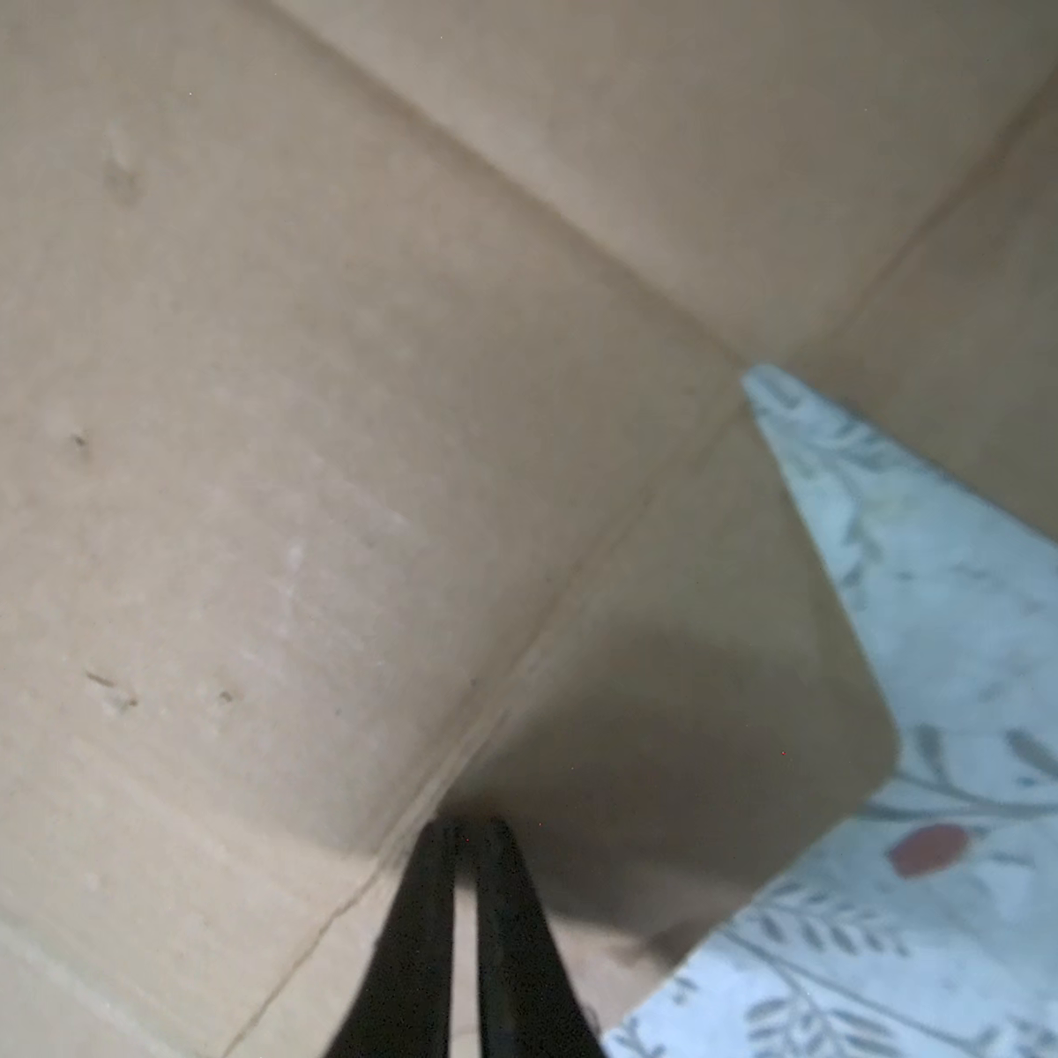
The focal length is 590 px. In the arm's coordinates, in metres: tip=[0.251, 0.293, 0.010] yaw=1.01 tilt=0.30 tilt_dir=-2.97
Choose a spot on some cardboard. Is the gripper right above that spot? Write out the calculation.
Cardboard: at (194, 468)
Going straight down, the gripper lands at: (459, 854)
Error right in the image ~ -0.039 m
Error up in the image ~ 0.057 m
Image right, in the arm's axes = (cos(yaw), sin(yaw)) = (cos(1.01), sin(1.01)) = (0.532, 0.847)
Image up, in the arm's axes = (-sin(yaw), cos(yaw)) = (-0.847, 0.532)
Move = error right * image right + error up * image up = -0.039 * (0.532, 0.847) + 0.057 * (-0.847, 0.532) = (-0.069, -0.003) m
Goal = tip + move = (0.251, 0.293) + (-0.069, -0.003) = (0.182, 0.290) m
Distance to move = sqrt((-0.069)**2 + (-0.003)**2) = 0.069 m
Lined up (within 0.02 m)? 0.069 >= 0.02, so no
